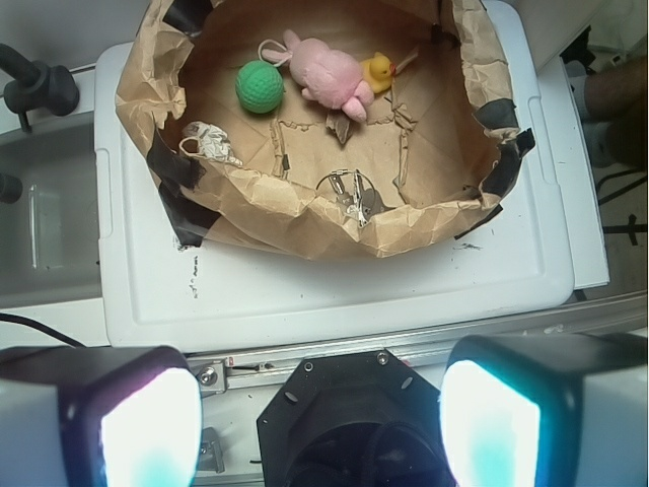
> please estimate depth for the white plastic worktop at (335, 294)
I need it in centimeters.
28.6 cm
